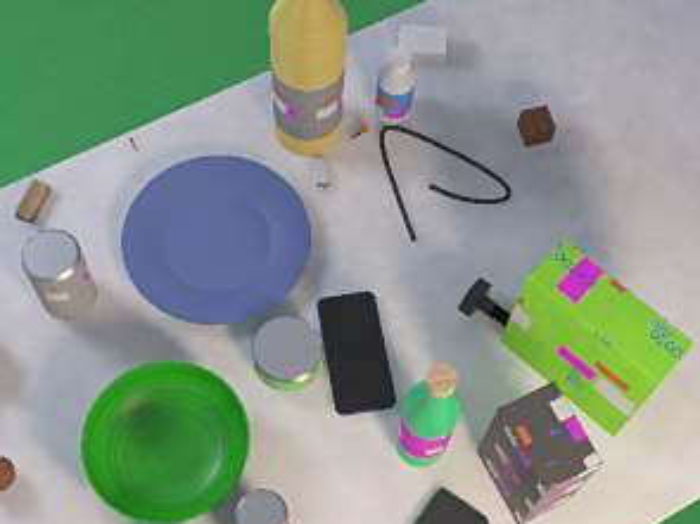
Along the viewing direction, how far away is the plate near (217,240) (centimeters)? Reply in plain English. Answer: The image puts the plate near (217,240) at a depth of 144 centimetres.
How far do you reckon the can near (288,352) is from the bottle near (428,418) (centimeters)? Reply in plain English. Answer: As the crow flies, the can near (288,352) to the bottle near (428,418) is 23 centimetres.
Say which is more distant from the camera: the bottle near (428,418) or the spot at (285,283). Reply in plain English. Answer: Depth comparison of the bottle near (428,418) and the spot at (285,283): the farther is the spot at (285,283).
Estimate how far from the lens the spot at (138,262) is. (Unit: centimeters) Reply in plain English. Answer: From the viewpoint of this photo, the spot at (138,262) is 142 centimetres away.
Find which of the spot at (577,344) and the spot at (136,93) lies farther from the camera. Reply in plain English. Answer: Measured from the camera, the farther of the spot at (577,344) and the spot at (136,93) is the spot at (136,93).
